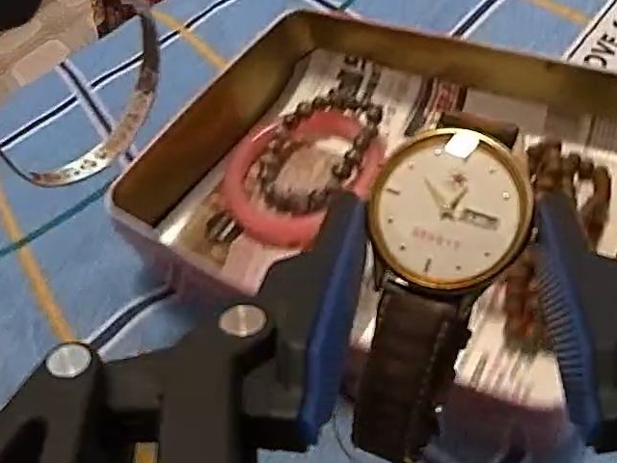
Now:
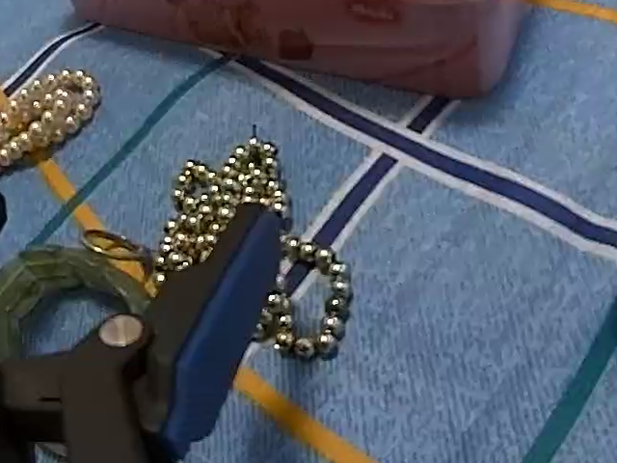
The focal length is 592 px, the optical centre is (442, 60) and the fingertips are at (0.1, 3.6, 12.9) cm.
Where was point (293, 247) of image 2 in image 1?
out of view
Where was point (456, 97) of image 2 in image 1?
[531, 451]
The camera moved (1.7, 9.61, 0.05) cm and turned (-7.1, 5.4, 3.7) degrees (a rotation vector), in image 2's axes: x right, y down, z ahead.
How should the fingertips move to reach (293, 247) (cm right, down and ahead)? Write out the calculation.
In image 1: out of view, so can't triangulate
Estimated depth ≈ 14.5 cm
Right of the camera ≈ -3.9 cm
Down from the camera ≈ 4.9 cm
From the fingertips = (right, down, depth) - fingertips = (-3.9, 4.9, 14.5) - (0.1, 3.6, 12.9) = (-4.0, 1.3, 1.6) cm
Is that point where the fingertips would close? maybe
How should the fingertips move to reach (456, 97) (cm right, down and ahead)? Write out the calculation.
In image 1: (531, 451)
Lens distortion: too large to triangulate
Estimated depth ≈ 18.0 cm
Right of the camera = (x - centre x) × depth / focal length = (456 - 442) × 18.0 / 592 = 0.4 cm
Down from the camera = (y - centre y) × depth / focal length = (97 - 60) × 18.0 / 592 = 1.1 cm
From the fingertips = (right, down, depth) - fingertips = (0.4, 1.1, 18.0) - (0.1, 3.6, 12.9) = (0.3, -2.5, 5.1) cm
Is that point where the fingertips would close? no
